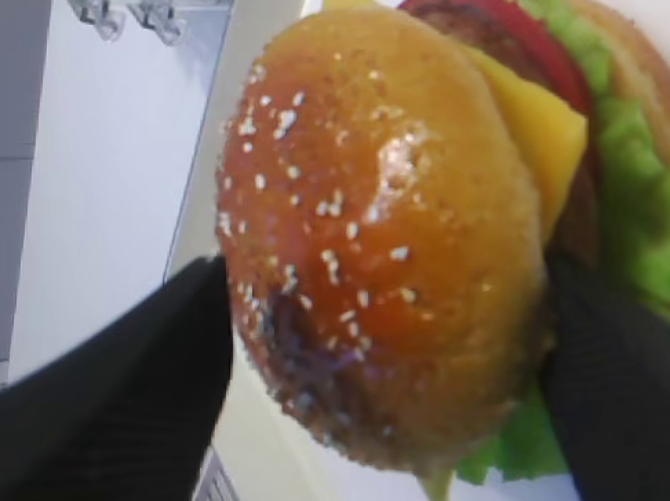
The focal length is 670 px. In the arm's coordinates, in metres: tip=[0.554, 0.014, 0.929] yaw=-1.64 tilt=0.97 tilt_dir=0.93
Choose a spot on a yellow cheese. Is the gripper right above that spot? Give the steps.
Yellow cheese: pixel (538, 136)
Going straight down, the gripper lands at: (379, 328)
Offset right in the image ≈ 0.030 m
Offset up in the image ≈ 0.032 m
Image right, in the arm's axes = (cos(yaw), sin(yaw)) = (cos(-1.64), sin(-1.64)) = (-0.069, -0.998)
Image up, in the arm's axes = (-sin(yaw), cos(yaw)) = (0.998, -0.069)
Move = offset right × image right + offset up × image up = 0.030 × (-0.069, -0.998) + 0.032 × (0.998, -0.069) = (0.030, -0.032) m
New position = tip + move = (0.554, 0.014) + (0.030, -0.032) = (0.584, -0.018) m
Length of the move = √(0.030² + (-0.032)²) = 0.044 m
Lined up (within 0.02 m)? 0.044 ≥ 0.02, so no
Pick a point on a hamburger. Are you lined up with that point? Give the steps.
Hamburger: pixel (386, 247)
Going straight down, the gripper lands at: (379, 328)
Offset right in the image ≈ 0.025 m
Offset up in the image ≈ 0.015 m
Image right, in the arm's axes = (cos(yaw), sin(yaw)) = (cos(-1.64), sin(-1.64)) = (-0.069, -0.998)
Image up, in the arm's axes = (-sin(yaw), cos(yaw)) = (0.998, -0.069)
Move = offset right × image right + offset up × image up = 0.025 × (-0.069, -0.998) + 0.015 × (0.998, -0.069) = (0.013, -0.026) m
New position = tip + move = (0.554, 0.014) + (0.013, -0.026) = (0.567, -0.012) m
Length of the move = √(0.013² + (-0.026)²) = 0.029 m
Lined up (within 0.02 m)? 0.029 ≥ 0.02, so no
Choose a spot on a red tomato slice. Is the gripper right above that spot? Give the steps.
Red tomato slice: pixel (510, 26)
Going straight down, the gripper lands at: (379, 328)
Offset right in the image ≈ 0.014 m
Offset up in the image ≈ 0.056 m
Image right, in the arm's axes = (cos(yaw), sin(yaw)) = (cos(-1.64), sin(-1.64)) = (-0.069, -0.998)
Image up, in the arm's axes = (-sin(yaw), cos(yaw)) = (0.998, -0.069)
Move = offset right × image right + offset up × image up = 0.014 × (-0.069, -0.998) + 0.056 × (0.998, -0.069) = (0.055, -0.018) m
New position = tip + move = (0.554, 0.014) + (0.055, -0.018) = (0.609, -0.004) m
Length of the move = √(0.055² + (-0.018)²) = 0.058 m
Lined up (within 0.02 m)? 0.058 ≥ 0.02, so no
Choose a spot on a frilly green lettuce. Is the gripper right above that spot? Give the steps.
Frilly green lettuce: pixel (648, 219)
Going straight down, the gripper lands at: (379, 328)
Offset right in the image ≈ 0.028 m
Offset up in the image ≈ 0.019 m
Image right, in the arm's axes = (cos(yaw), sin(yaw)) = (cos(-1.64), sin(-1.64)) = (-0.069, -0.998)
Image up, in the arm's axes = (-sin(yaw), cos(yaw)) = (0.998, -0.069)
Move = offset right × image right + offset up × image up = 0.028 × (-0.069, -0.998) + 0.019 × (0.998, -0.069) = (0.017, -0.029) m
New position = tip + move = (0.554, 0.014) + (0.017, -0.029) = (0.571, -0.015) m
Length of the move = √(0.017² + (-0.029)²) = 0.034 m
Lined up (within 0.02 m)? 0.034 ≥ 0.02, so no
